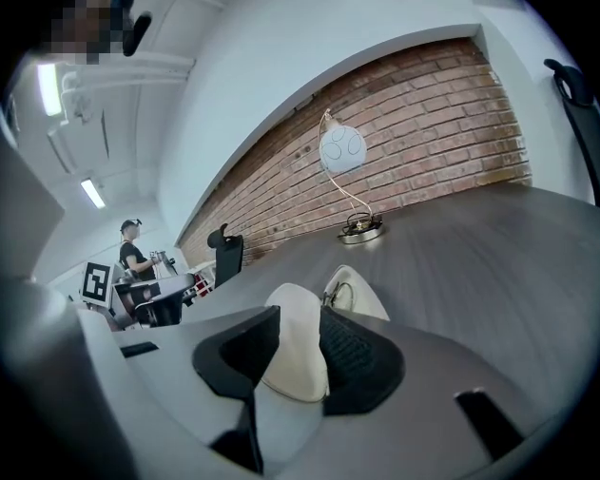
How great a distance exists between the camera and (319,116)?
58.5 centimetres

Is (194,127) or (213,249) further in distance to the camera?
(213,249)

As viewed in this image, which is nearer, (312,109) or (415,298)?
(415,298)

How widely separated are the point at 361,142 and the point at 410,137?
0.374m

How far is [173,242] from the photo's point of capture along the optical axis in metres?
3.051

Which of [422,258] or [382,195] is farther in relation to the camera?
[382,195]

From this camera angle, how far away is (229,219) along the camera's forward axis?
1.340 metres

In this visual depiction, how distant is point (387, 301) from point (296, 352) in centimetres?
14.2

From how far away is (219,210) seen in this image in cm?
140.2

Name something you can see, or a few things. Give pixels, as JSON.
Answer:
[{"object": "glasses", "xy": [341, 296]}]

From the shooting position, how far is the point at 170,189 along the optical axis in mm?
1873

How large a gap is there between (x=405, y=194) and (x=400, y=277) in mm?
521

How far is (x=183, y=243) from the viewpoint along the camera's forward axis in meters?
2.949

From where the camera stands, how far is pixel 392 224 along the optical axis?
0.434 m

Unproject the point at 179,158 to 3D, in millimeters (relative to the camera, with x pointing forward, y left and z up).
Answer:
(1311, 1513, 1018)

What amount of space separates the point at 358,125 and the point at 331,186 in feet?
1.067

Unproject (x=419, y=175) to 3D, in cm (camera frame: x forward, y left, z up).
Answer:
(47.5, -51.5, 27.5)

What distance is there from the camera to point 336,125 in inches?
12.89
